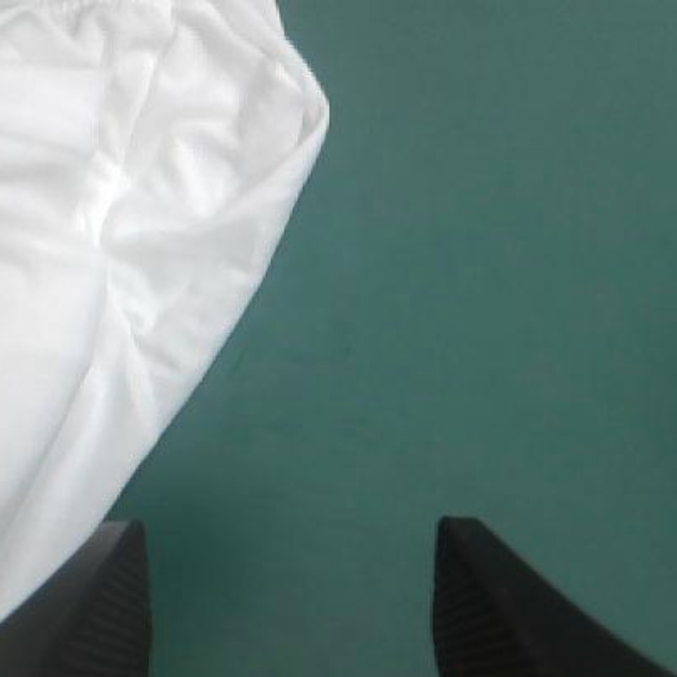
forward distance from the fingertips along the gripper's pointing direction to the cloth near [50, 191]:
0.168 m.
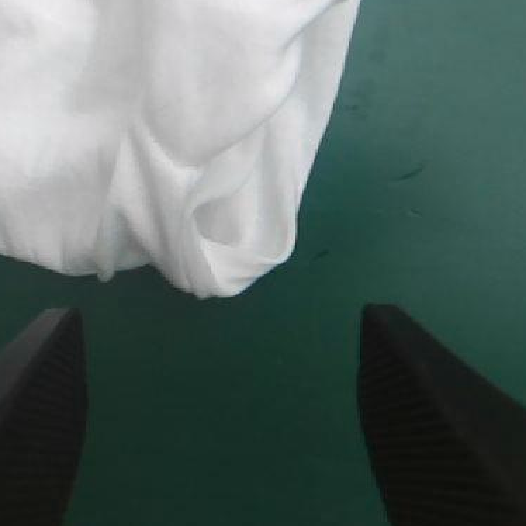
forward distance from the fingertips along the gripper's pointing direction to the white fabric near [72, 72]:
0.079 m.
